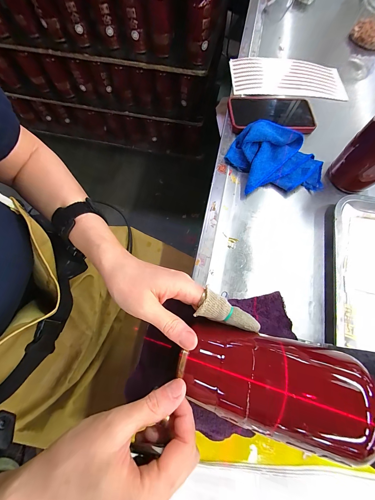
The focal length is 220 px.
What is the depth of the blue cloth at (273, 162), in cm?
37.7
